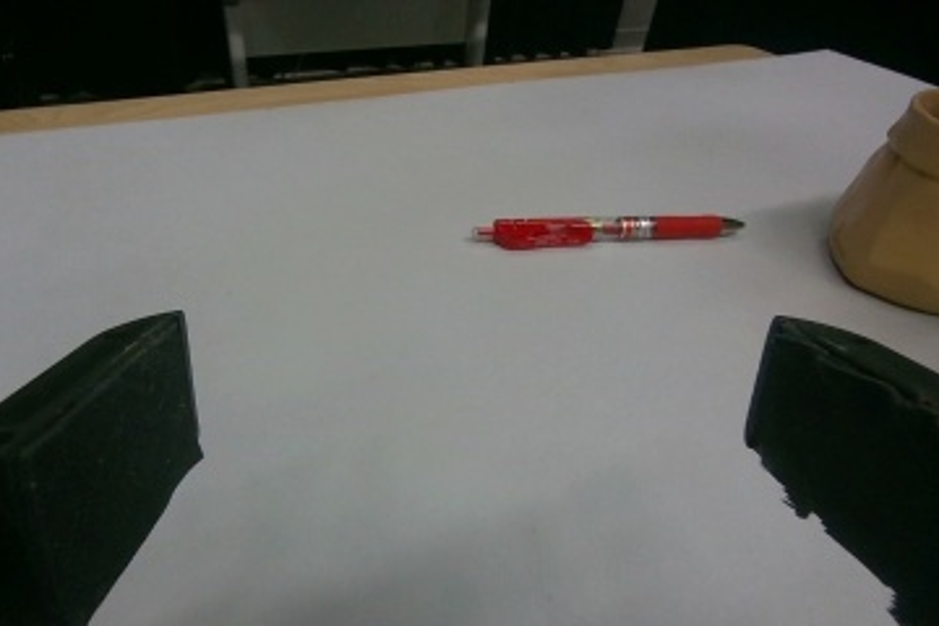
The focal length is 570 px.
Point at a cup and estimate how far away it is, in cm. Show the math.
Location: (906, 209)
Edge pixels: (898, 118), (898, 303)
Span in pixels = 303 - 118 = 185 px
Real span ~ 8.5 cm
Distance = focal length * real span / span in pixels = 570 * 8.5 / 185 = 26.2 cm
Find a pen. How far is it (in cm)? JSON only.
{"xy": [606, 230], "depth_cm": 29.0}
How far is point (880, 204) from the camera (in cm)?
26.0
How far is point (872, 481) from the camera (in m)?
0.068
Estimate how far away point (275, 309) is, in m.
0.241
